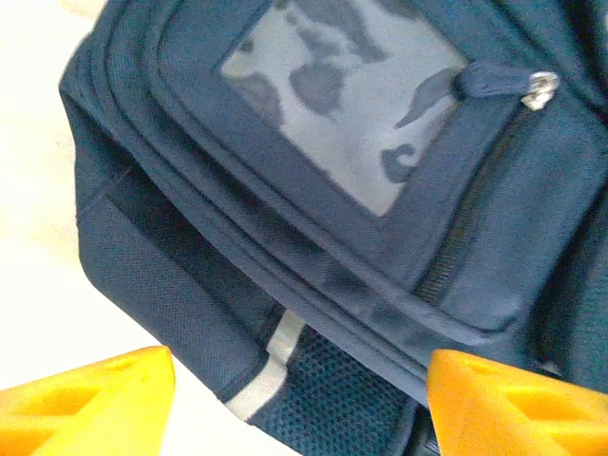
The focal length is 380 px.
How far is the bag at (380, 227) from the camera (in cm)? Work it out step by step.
Real size ≈ 19.8 cm
Edge pixels: (79, 227), (577, 227)
Size in pixels = 577 − 79 = 498 px
Depth = focal length × real size / size in pixels = 380 × 19.8 / 498 = 15.1 cm
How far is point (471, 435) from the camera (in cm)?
7.1
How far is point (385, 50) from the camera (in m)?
0.151
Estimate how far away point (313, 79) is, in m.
0.142
